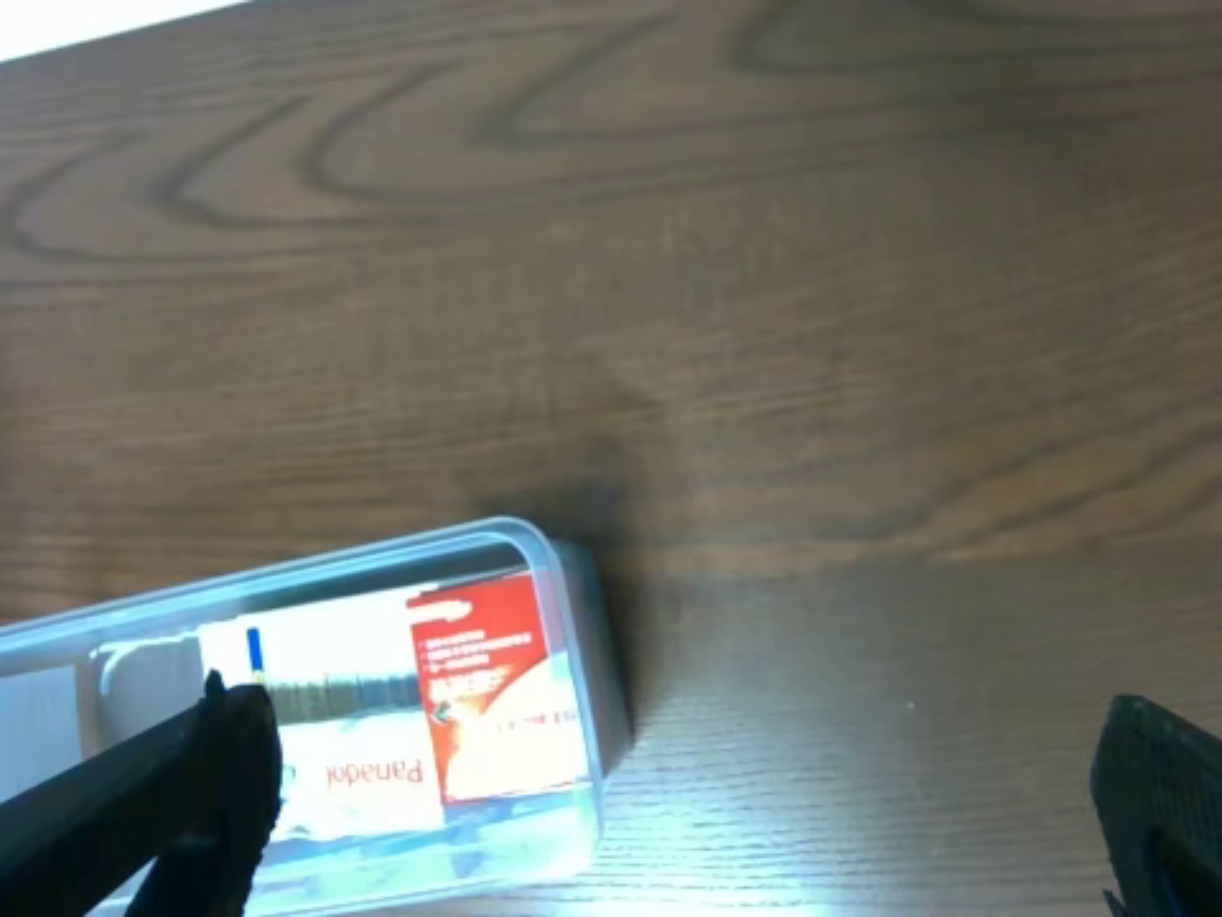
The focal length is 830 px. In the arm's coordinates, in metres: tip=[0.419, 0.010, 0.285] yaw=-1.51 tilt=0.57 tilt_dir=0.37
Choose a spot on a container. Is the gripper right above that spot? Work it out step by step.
Container: at (446, 762)
Spot straight below the gripper: (807, 599)
Error right in the image ≈ -0.145 m
Error up in the image ≈ -0.067 m
Image right, in the arm's axes = (cos(yaw), sin(yaw)) = (cos(-1.51), sin(-1.51)) = (0.061, -0.998)
Image up, in the arm's axes = (-sin(yaw), cos(yaw)) = (0.998, 0.061)
Move = error right × image right + error up × image up = -0.145 × (0.061, -0.998) + (-0.067) × (0.998, 0.061) = (-0.076, 0.141) m
Goal = tip + move = (0.419, 0.010) + (-0.076, 0.141) = (0.343, 0.151) m
Distance to move = √((-0.076)² + 0.141²) = 0.160 m
Lined up (within 0.02 m)? 0.160 ≥ 0.02, so no
